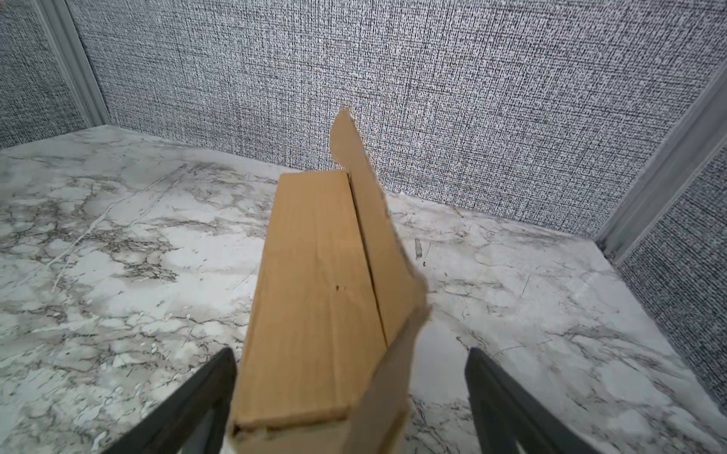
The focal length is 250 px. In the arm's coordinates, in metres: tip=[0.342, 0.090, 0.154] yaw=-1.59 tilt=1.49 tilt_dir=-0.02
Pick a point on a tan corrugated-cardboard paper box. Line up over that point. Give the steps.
Tan corrugated-cardboard paper box: at (342, 309)
Where the gripper would land: (356, 365)
Offset right in the image ≈ -0.006 m
Offset up in the image ≈ 0.013 m
Image right, in the arm's axes = (cos(yaw), sin(yaw)) = (cos(-1.59), sin(-1.59)) = (-0.019, -1.000)
Image up, in the arm's axes = (-sin(yaw), cos(yaw)) = (1.000, -0.019)
Move = offset right × image right + offset up × image up = -0.006 × (-0.019, -1.000) + 0.013 × (1.000, -0.019) = (0.013, 0.006) m
Goal = tip + move = (0.342, 0.090) + (0.013, 0.006) = (0.355, 0.096) m
Length of the move = √(0.013² + 0.006²) = 0.014 m
Already lined up (within 0.02 m)? 0.014 < 0.02, so yes
